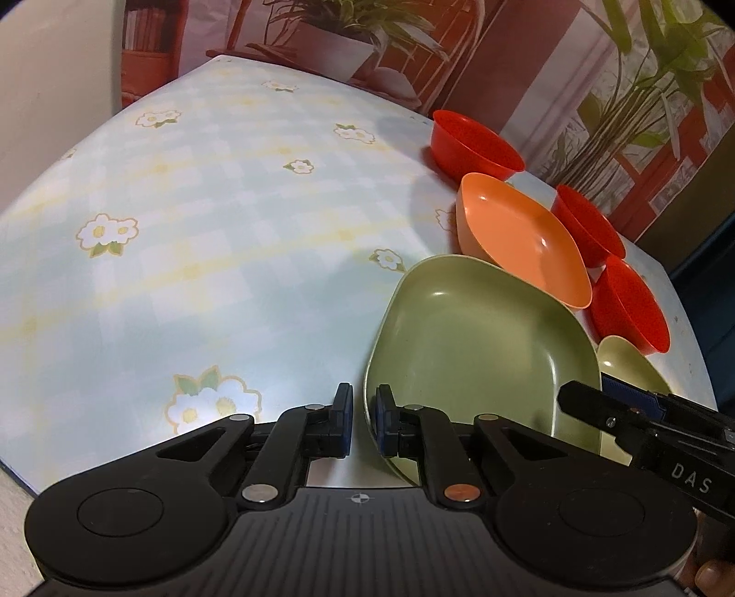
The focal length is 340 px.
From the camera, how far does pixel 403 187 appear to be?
27.7 centimetres

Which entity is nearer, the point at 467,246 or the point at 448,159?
the point at 467,246

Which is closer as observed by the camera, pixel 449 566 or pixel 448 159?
pixel 449 566

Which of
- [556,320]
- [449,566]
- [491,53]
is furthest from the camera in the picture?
[491,53]

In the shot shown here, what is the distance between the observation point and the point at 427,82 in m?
0.44

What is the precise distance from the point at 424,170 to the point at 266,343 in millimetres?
237

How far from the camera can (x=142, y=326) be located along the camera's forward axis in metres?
0.14

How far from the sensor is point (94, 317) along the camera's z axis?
0.14 metres

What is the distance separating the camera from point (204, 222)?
0.623ft

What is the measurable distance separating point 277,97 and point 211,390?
0.32 m

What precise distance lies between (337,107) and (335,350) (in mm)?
298

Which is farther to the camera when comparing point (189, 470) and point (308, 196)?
point (308, 196)

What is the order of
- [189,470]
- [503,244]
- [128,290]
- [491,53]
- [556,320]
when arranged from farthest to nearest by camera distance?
1. [491,53]
2. [503,244]
3. [556,320]
4. [128,290]
5. [189,470]

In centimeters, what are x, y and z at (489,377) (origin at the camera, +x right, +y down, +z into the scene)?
(7.5, 3.8, 18.9)

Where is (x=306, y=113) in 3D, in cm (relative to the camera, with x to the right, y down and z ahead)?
(-5.6, -20.3, 30.4)

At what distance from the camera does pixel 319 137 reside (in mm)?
283

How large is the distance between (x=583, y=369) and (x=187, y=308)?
8.94 inches

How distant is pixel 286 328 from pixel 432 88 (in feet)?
1.55

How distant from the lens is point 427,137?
360 mm

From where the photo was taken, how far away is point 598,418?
0.13 m

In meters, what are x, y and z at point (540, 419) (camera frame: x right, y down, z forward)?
(0.105, 0.063, 0.177)

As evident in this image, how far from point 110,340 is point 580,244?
14.74 inches

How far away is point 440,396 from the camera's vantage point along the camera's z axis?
173 mm
